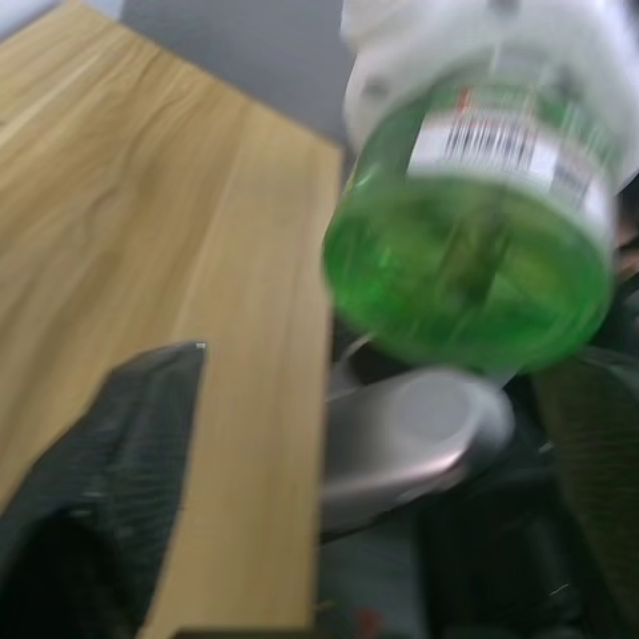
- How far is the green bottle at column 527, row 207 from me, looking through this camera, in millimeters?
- 76 mm
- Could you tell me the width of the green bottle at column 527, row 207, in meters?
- 0.04 m
